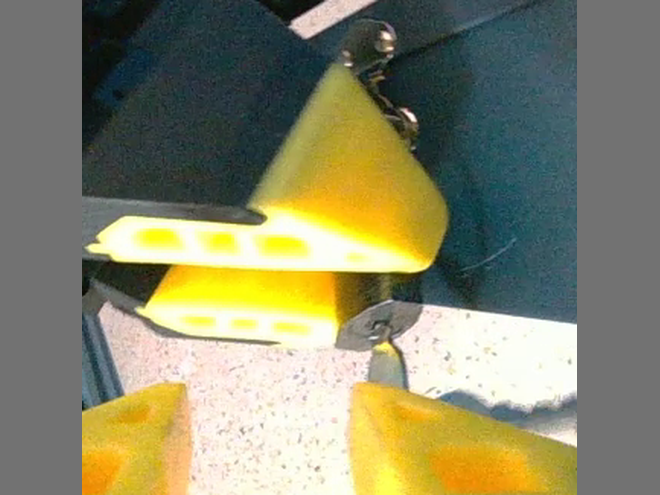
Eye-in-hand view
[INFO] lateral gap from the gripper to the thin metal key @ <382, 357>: Right 2.5cm
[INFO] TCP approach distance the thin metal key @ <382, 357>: 3.2cm
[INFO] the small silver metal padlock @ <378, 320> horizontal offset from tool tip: Right 2.2cm
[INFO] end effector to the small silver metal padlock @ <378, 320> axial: 2.8cm
